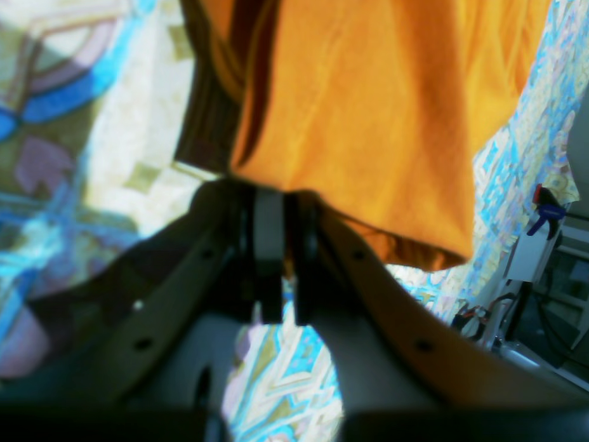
1. Find the blue clamp. Give the pixel, then the depth in mm. Don't guess: give "not visible" if it isn't shown.
x=545, y=209, 693 mm
